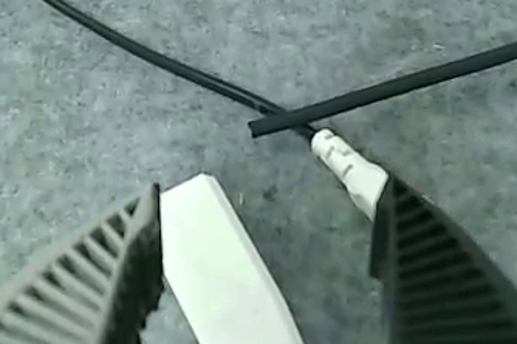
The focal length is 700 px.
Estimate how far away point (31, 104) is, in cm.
21.1
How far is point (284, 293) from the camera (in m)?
0.183
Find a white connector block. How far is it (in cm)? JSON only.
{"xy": [232, 295], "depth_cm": 15.7}
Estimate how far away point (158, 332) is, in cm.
17.9
